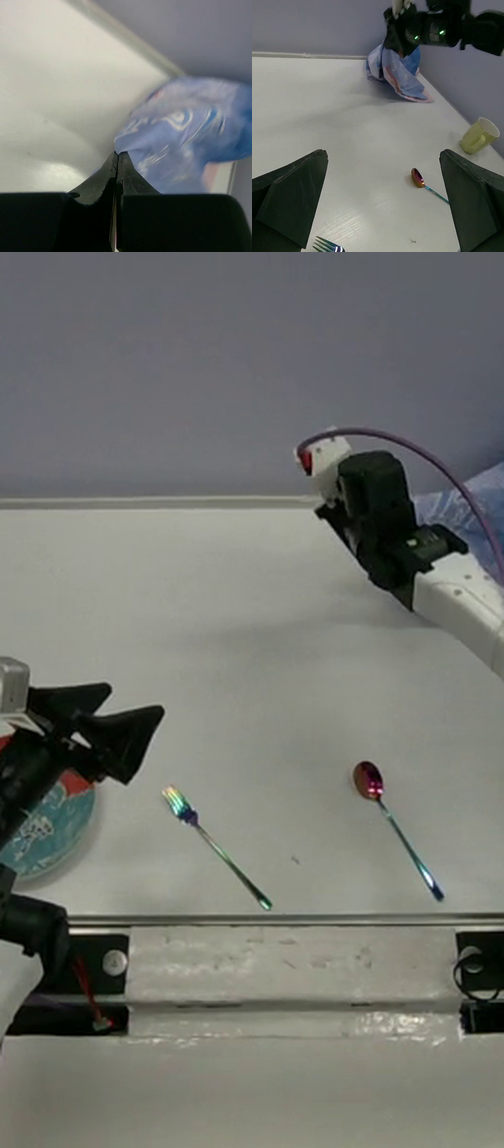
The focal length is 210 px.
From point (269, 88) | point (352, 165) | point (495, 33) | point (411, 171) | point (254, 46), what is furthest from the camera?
point (254, 46)

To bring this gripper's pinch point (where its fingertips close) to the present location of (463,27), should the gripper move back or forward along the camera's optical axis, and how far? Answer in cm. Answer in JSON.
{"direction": "forward", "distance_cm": 17.7}

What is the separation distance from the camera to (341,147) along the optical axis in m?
0.49

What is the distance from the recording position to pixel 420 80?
0.91 meters

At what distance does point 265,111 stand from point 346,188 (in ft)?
0.84

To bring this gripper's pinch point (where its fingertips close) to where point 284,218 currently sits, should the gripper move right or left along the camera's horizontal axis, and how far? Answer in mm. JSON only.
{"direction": "left", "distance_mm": 46}

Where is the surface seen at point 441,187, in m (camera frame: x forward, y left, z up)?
(0.534, -0.170, -0.163)

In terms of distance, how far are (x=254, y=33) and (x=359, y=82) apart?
0.32 meters

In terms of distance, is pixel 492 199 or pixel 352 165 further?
pixel 352 165

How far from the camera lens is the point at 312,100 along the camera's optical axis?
1.847 ft

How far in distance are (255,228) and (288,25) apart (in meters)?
0.68

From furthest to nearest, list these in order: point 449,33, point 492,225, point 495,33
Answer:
point 449,33 → point 495,33 → point 492,225

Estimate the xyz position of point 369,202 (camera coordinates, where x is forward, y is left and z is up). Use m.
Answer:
(0.431, 0.017, -0.161)

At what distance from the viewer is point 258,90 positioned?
20.53 inches

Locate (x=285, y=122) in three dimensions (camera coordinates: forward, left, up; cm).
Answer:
(48.4, 21.2, 0.8)

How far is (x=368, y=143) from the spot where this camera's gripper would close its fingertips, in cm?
38.9

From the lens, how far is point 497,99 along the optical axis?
0.77 metres

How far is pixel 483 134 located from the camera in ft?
1.98

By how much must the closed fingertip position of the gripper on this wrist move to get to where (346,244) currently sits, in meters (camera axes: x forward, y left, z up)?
(0.213, 0.060, -0.191)

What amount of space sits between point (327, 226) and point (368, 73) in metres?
0.54

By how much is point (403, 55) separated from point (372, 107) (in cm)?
23.0

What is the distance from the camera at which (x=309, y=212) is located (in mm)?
119

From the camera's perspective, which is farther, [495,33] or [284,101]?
[284,101]

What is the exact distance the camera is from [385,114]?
2.113 ft

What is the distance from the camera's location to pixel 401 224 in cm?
42.5

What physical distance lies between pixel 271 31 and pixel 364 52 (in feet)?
1.15
